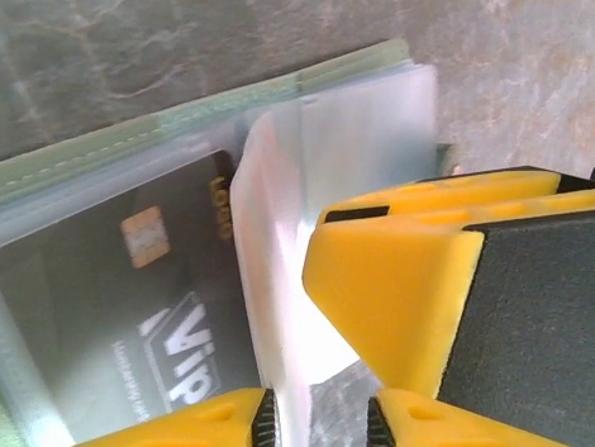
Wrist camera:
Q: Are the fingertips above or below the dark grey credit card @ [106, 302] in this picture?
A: Below.
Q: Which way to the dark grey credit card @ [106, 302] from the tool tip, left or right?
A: Left.
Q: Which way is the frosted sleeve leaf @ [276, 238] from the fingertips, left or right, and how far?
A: 0.5 inches to the left.
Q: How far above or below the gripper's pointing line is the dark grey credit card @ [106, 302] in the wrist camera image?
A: 0.4 inches up.
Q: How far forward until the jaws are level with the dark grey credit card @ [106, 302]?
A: 0.7 inches.
